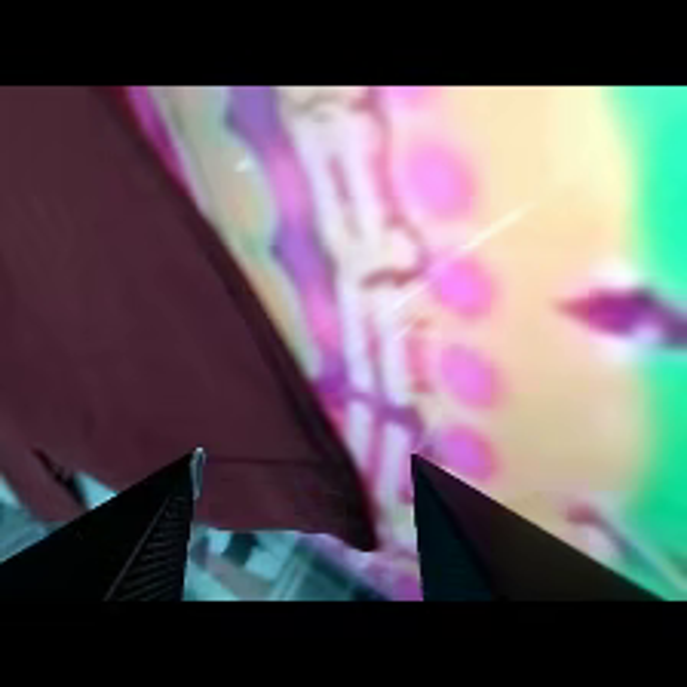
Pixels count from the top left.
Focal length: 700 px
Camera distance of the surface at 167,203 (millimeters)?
roughly 241 millimeters
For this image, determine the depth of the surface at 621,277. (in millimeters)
roughly 138 millimeters
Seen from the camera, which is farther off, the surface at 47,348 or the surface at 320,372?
the surface at 47,348
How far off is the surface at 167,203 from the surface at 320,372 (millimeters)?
roughly 79 millimeters
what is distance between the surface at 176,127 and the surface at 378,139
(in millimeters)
roughly 81 millimeters
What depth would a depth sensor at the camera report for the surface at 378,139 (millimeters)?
roughly 163 millimeters
